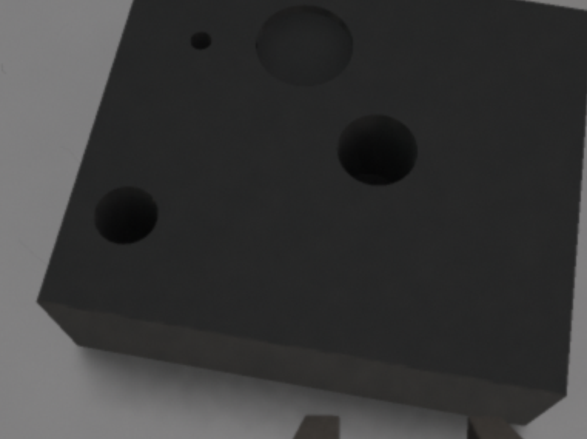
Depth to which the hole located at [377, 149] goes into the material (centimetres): 4.0
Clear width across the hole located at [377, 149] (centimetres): 2.5
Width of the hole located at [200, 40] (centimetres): 0.7
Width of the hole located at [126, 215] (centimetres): 1.9
